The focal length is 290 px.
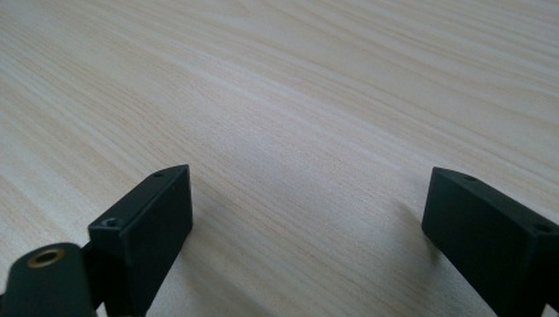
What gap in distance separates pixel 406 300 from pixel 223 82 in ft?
0.394

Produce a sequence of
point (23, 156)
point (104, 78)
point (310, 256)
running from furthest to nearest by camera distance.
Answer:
1. point (104, 78)
2. point (23, 156)
3. point (310, 256)

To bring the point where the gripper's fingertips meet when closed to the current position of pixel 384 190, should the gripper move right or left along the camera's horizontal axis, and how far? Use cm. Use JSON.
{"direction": "right", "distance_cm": 3.3}

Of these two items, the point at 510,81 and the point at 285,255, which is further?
the point at 510,81

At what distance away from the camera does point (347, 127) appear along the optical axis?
0.423 feet

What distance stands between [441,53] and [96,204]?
17.9 centimetres

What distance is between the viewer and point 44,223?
0.109 m

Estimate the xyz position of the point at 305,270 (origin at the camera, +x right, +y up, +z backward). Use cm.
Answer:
(0.9, -3.9, -10.0)

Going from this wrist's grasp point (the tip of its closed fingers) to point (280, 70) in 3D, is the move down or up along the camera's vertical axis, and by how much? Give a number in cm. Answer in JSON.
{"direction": "up", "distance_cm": 5.1}

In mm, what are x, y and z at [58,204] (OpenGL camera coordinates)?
(-87, -18, -112)

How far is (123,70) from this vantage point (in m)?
0.147

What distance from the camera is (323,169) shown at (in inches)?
4.68

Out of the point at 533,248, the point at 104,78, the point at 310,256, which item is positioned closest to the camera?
the point at 533,248

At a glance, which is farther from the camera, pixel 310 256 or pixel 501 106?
pixel 501 106

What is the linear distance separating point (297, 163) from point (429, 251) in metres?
0.059

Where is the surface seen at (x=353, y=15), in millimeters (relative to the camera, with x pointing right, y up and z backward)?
(44, 84, -167)

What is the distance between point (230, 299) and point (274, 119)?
0.248 ft

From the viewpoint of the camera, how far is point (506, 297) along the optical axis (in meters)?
0.061

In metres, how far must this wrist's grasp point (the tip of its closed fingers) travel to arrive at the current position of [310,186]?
0.007

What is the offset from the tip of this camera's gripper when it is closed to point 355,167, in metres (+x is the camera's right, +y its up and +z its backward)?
(0.023, 0.003, -0.007)

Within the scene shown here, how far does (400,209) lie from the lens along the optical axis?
0.110 m

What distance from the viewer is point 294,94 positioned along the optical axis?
0.454ft

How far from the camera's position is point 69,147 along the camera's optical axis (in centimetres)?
12.5

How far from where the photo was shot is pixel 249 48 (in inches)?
6.07

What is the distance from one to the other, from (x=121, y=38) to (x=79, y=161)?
0.078 metres

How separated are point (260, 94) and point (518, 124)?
11.9cm

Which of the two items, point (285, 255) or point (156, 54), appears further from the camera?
point (156, 54)
